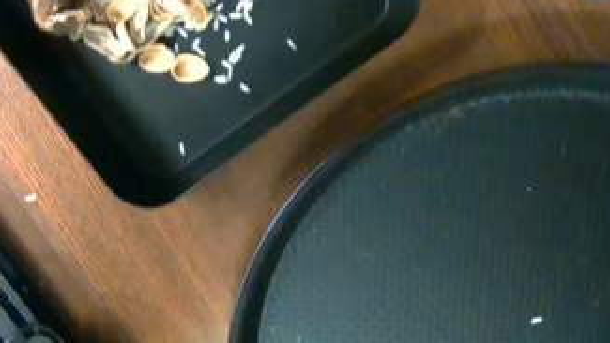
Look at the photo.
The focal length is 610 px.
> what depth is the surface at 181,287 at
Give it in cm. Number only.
36.0
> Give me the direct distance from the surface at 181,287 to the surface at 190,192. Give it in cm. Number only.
5.9
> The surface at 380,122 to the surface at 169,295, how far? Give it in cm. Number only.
16.0
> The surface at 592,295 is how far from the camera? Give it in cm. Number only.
35.9
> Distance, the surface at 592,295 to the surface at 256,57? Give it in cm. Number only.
23.6
